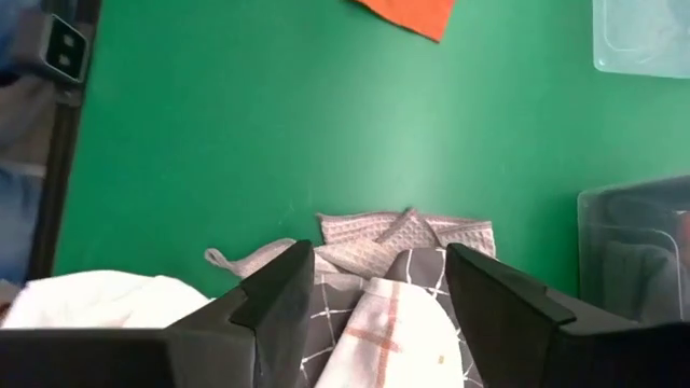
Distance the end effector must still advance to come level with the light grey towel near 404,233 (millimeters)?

Approx. 212 millimeters.

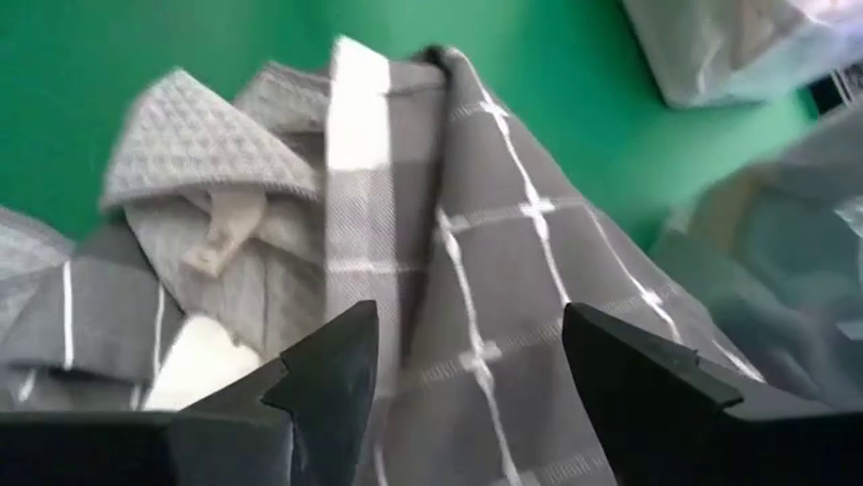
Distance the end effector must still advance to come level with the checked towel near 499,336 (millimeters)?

Approx. 6 millimeters.

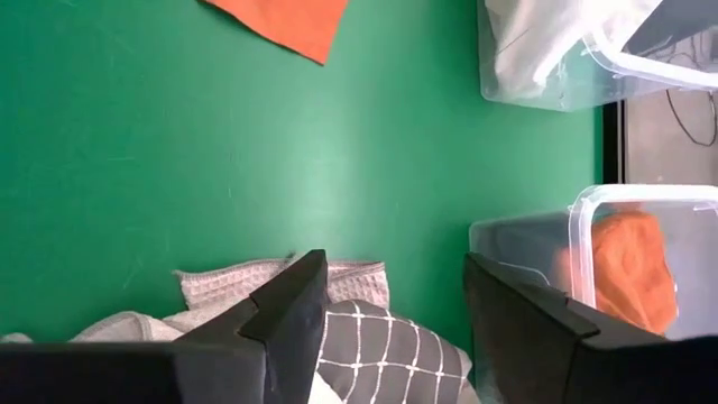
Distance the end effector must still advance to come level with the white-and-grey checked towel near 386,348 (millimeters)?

Approx. 127 millimeters.

